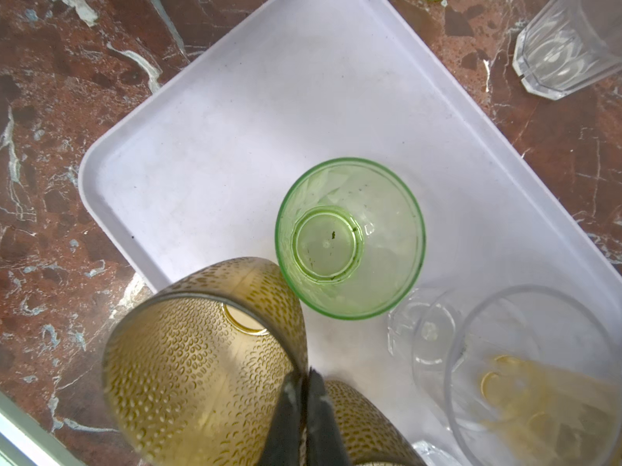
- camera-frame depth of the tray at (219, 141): 0.202 metres.
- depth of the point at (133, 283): 0.190 metres.
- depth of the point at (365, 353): 0.202 metres.
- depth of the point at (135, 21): 0.205 metres.
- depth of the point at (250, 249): 0.198 metres.
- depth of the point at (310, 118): 0.211 metres.
